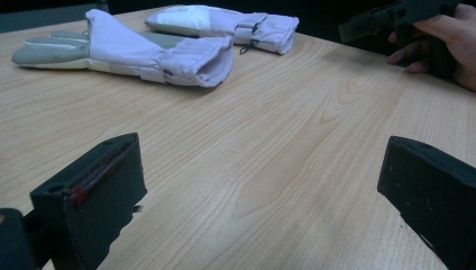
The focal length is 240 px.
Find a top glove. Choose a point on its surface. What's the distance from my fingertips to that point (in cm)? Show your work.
Where the fingertips would meet: pixel (258, 151), depth: about 11.4 cm
Top glove: pixel (191, 61), depth: about 24.3 cm
Ahead = object depth - fingertip depth = 24.3 - 11.4 = 12.9 cm
Right of the fingertips: about -5.6 cm
Down from the fingertips: about -8.1 cm
Straight-line distance = sqrt(ahead^2 + right^2 + down^2) = sqrt(12.9^2 + (-5.6)^2 + (-8.1)^2) = 16.2 cm
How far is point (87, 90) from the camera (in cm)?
25.0
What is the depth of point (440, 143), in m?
0.21
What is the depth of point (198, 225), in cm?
13.9
